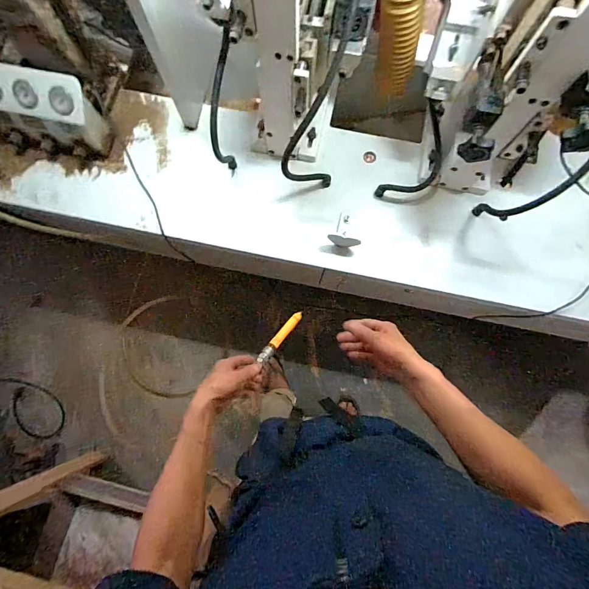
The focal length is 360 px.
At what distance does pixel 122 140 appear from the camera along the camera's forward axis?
1.000m

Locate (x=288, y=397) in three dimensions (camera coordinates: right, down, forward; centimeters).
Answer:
(-2.2, 38.9, 134.1)

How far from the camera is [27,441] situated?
1.422m

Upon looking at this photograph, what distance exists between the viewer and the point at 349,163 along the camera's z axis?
39.06 inches

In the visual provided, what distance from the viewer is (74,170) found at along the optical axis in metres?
1.005

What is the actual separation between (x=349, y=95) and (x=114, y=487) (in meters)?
1.621

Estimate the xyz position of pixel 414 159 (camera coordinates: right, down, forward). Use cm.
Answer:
(34.0, -38.3, 100.8)

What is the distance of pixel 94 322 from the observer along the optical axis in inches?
60.00

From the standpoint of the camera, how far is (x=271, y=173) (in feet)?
3.301

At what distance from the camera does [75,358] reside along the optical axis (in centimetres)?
152.6

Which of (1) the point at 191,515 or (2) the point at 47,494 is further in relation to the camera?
(2) the point at 47,494

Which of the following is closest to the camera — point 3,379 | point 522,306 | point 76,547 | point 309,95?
point 309,95

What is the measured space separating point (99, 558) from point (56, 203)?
1186mm

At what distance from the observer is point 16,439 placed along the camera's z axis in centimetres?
139.8

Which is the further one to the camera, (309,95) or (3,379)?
(3,379)

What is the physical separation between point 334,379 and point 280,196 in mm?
855

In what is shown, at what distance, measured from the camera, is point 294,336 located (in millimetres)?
1555

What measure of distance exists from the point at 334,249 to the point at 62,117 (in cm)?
75.5

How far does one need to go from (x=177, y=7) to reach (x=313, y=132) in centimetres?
41.1

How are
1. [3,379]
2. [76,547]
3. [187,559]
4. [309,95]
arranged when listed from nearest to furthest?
[187,559] → [309,95] → [76,547] → [3,379]

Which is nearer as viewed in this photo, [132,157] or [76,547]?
[132,157]

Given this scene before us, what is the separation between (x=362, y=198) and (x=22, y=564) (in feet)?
5.031

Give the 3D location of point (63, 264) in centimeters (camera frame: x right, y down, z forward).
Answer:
(-89.5, -11.7, 137.9)
